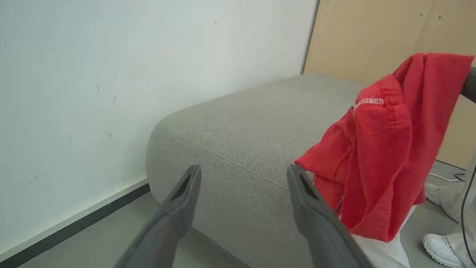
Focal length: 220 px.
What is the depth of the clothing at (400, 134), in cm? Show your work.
Actual size ≈ 10.3 cm
Endpoints: (358, 94), (432, 164)
Apparent size = sqrt((432 - 358)^2 + (164 - 94)^2) = 102 px
Distance from the camera = focal length * actual size / apparent size = 220 * 10.3 / 102 = 22.2 cm
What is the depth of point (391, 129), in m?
0.201
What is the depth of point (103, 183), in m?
0.596
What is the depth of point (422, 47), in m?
0.922
